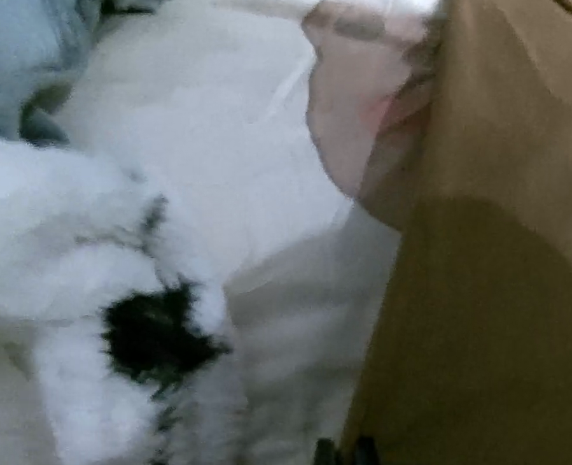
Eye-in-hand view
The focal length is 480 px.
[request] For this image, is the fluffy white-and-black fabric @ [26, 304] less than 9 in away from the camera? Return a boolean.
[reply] True
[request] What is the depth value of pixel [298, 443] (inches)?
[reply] Pixel [298, 443] sits about 7.1 in away.
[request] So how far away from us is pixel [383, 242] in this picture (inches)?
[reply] I'd say 8.5 in.
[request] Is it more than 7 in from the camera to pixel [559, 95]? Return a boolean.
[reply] True
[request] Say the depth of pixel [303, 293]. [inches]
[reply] 8.0 in, roughly.
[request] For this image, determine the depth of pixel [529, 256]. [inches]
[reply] 8.7 in, roughly.
